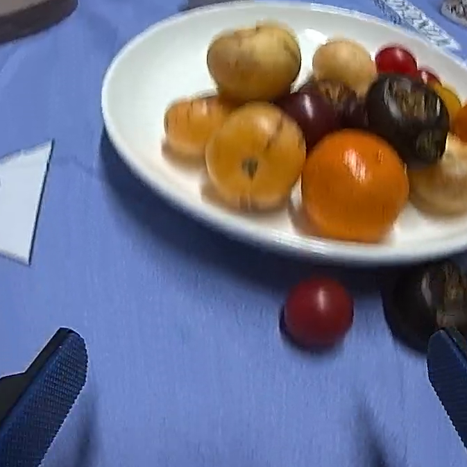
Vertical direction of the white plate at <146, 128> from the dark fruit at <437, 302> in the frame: up
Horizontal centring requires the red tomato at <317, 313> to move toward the left.
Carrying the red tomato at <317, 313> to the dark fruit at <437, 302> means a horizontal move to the right in the frame.
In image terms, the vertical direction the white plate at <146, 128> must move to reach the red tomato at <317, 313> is down.
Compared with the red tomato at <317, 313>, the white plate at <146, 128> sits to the left in the photo.
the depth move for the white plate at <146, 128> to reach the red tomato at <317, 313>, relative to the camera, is closer
